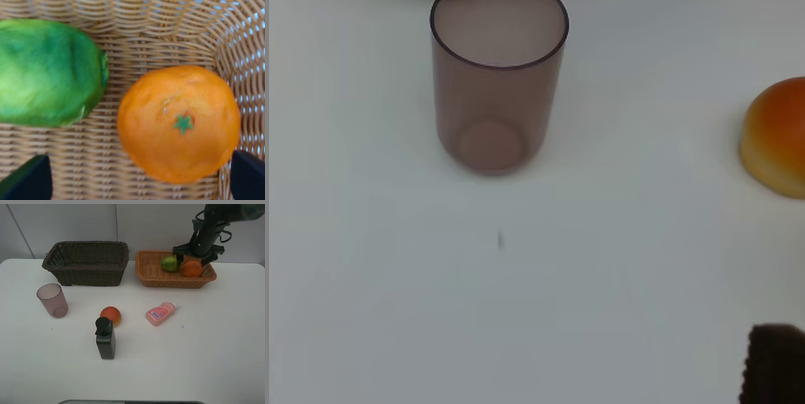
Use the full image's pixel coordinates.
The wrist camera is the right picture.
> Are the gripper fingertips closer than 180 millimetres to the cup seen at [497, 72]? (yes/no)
No
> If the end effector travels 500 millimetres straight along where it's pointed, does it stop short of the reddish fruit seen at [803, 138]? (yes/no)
No
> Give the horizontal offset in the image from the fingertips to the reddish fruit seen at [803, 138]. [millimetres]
Best guess: 166 millimetres to the right.
